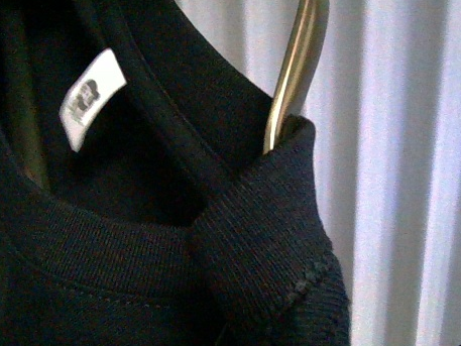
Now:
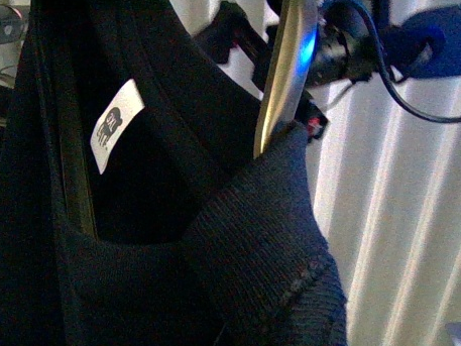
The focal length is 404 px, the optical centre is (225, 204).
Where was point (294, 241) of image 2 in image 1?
on the gripper
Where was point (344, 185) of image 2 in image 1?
[456, 287]
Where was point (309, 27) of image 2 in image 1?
moved
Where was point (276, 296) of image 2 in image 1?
on the gripper
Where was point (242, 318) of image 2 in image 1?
on the gripper
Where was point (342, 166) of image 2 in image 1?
[453, 267]
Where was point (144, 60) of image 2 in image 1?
moved
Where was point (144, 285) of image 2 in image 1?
on the gripper
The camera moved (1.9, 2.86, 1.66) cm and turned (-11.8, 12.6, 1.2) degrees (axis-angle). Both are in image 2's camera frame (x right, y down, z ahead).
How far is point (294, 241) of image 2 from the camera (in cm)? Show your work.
In image 1: it moves with the camera, so can't triangulate
Estimated depth ~ 6.6 cm
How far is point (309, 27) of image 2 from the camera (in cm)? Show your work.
In image 1: it moved, so can't triangulate
Estimated depth ~ 8.6 cm
